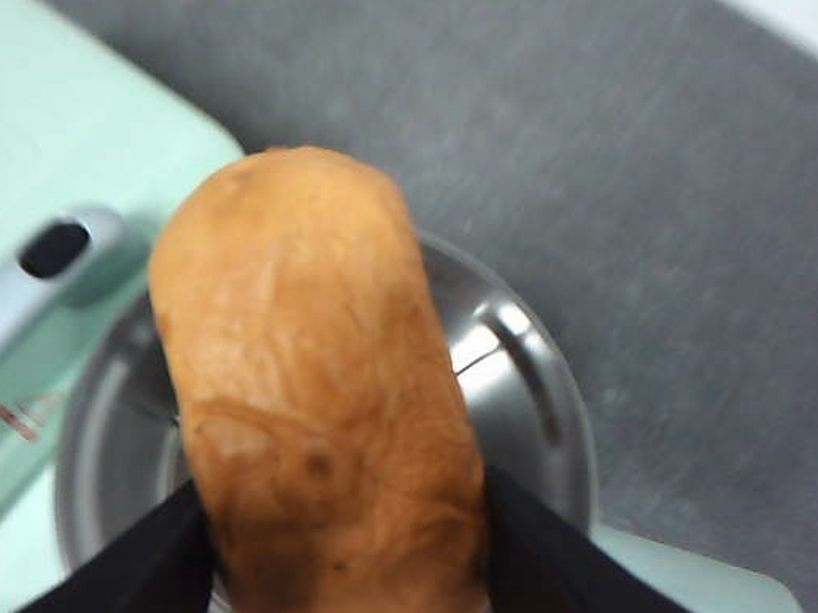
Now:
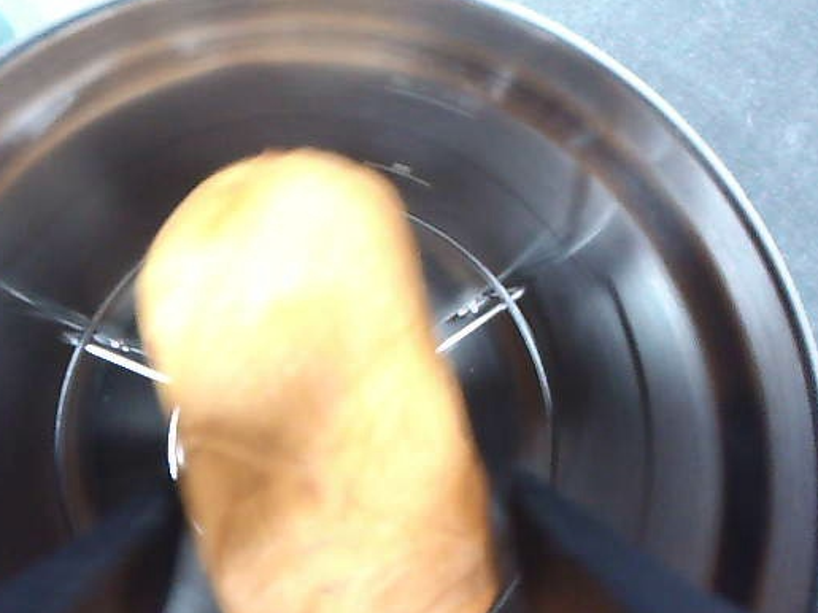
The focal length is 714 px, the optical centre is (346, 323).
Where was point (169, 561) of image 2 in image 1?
on the gripper
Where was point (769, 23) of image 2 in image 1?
[608, 217]
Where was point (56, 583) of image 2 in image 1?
on the gripper
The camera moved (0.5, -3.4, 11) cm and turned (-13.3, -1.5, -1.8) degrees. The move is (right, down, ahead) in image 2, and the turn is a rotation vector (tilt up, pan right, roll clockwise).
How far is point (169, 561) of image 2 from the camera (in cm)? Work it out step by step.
Same point in image 1: it moves with the camera, so can't triangulate
Estimated depth ≈ 11.3 cm
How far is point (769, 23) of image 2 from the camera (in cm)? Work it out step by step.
Same point in image 1: (608, 217)
Lens distortion: small
With the camera's turn undone = (608, 217) rotated by (13.3, 1.5, 1.8) degrees = (653, 46)
Parallax in x = 653 - 769 = -116 px
Pixels from centre = 653 - 346 = 307 px
Depth = (focal length · move right - pixels from centre · move ahead) / parallax = (714 · 0.5 - 307 · 11) / (-116) = (357 - 3377) / (-116) = -3020 / (-116) = 26.0 cm
